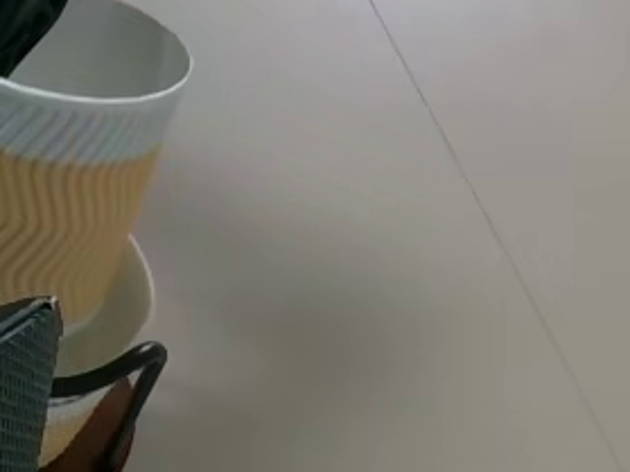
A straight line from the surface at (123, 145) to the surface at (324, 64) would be 0.35 metres long.
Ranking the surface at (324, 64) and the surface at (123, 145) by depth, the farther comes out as the surface at (324, 64).
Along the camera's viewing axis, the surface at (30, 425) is 0.09 metres out.
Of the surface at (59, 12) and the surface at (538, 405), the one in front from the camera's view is the surface at (59, 12).
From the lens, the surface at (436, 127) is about 0.57 metres away.
